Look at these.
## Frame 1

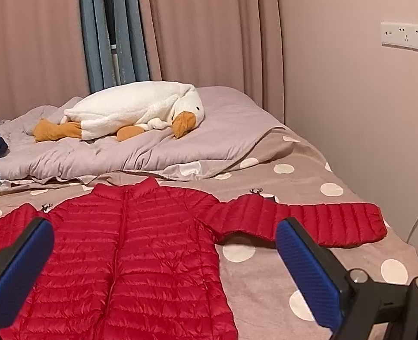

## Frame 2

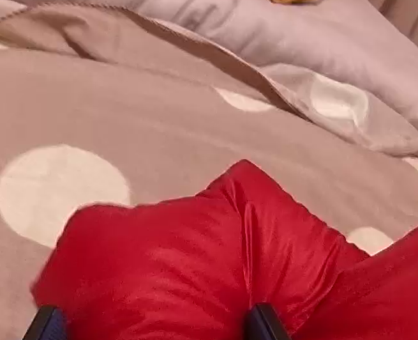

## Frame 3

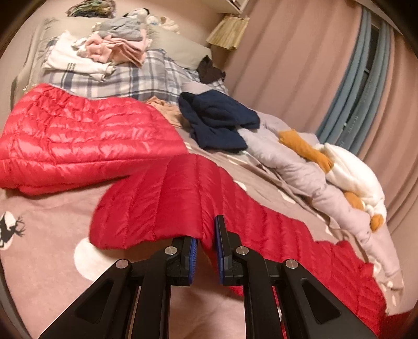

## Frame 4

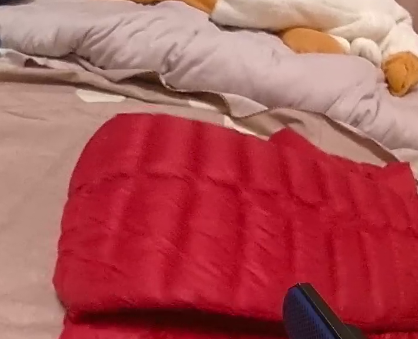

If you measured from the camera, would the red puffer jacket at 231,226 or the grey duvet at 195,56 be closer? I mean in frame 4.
red puffer jacket
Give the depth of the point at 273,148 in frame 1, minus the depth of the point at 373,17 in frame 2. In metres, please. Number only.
0.157
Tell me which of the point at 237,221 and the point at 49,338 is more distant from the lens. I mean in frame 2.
point at 237,221
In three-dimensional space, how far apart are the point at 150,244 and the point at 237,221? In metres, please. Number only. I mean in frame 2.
0.030
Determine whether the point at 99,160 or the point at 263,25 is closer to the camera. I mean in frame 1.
point at 99,160
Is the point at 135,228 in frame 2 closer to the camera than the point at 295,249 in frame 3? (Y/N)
Y
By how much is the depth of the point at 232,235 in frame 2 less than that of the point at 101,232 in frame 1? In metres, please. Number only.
0.430
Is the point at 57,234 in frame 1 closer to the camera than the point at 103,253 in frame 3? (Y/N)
N
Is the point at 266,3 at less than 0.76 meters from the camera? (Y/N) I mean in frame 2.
Y
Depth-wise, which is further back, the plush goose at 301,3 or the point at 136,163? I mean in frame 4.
plush goose at 301,3
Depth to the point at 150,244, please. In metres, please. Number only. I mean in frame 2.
0.112
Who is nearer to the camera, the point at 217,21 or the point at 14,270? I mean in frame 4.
point at 14,270
